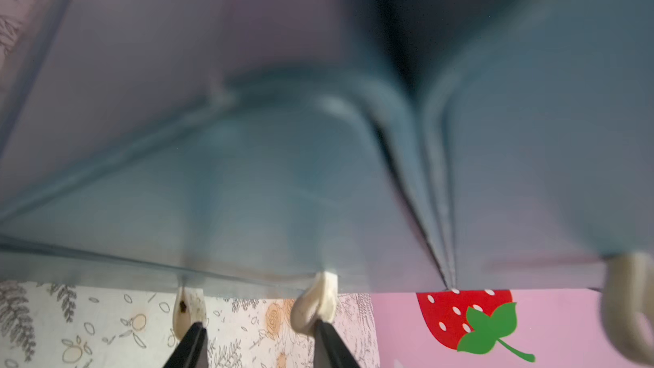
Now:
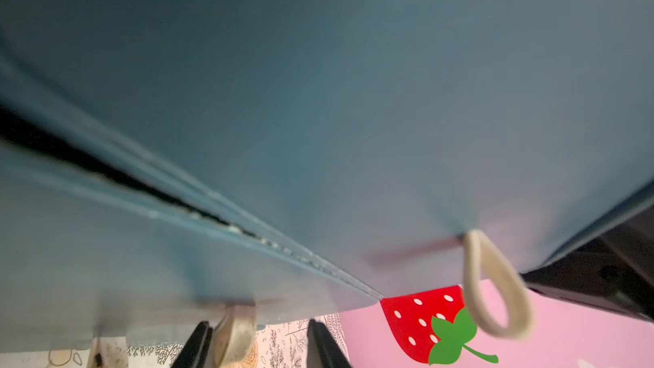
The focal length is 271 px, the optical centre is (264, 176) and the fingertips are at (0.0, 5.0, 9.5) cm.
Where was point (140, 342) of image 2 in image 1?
[216, 294]
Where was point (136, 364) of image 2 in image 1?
[213, 312]
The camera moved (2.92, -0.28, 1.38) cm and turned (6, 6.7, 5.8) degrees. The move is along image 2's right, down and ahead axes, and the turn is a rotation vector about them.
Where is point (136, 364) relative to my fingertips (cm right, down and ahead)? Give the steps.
Match in image 1: (213, 312)
Lens distortion: small
Without the rotation = (213, 312) rotated by (-6, -6.7, -5.8) degrees = (192, 361)
Disparity in x = 192 - 136 = 56 px
Pixels from centre = 192 - 264 = -72 px
Depth = (focal length * move right - pixels from centre * move ahead) / disparity = (271 * 2.92 - (-72) * 1.38) / 56 = (791.32 - (-99.36)) / 56 = 890.68 / 56 = 15.9 cm
Right of the camera ≈ -7.5 cm
Down from the camera ≈ 10.3 cm
Offset = (right, down, depth) - fingertips = (-7.5, 10.3, 15.9) - (0.0, 5.0, 9.5) = (-7.5, 5.3, 6.4) cm
Between the fingers? no
